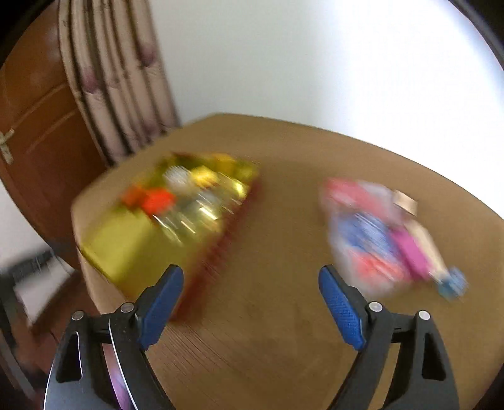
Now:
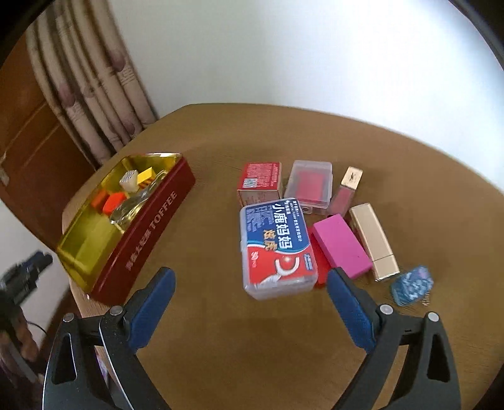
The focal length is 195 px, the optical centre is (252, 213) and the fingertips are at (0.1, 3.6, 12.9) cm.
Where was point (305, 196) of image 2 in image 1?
[381, 216]
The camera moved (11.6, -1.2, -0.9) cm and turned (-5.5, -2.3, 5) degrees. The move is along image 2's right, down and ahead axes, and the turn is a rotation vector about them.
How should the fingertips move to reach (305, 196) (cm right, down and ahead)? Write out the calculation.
Match in image 1: (381, 216)
Lens distortion: too large to triangulate
Estimated depth ≈ 21.9 cm
Right of the camera ≈ 6.2 cm
Down from the camera ≈ -1.9 cm
From the fingertips = (right, down, depth) − fingertips = (6.2, -1.9, 21.9) − (0.1, 3.6, 12.9) = (6.1, -5.5, 9.0) cm
Would closing now pinch that exact spot? no
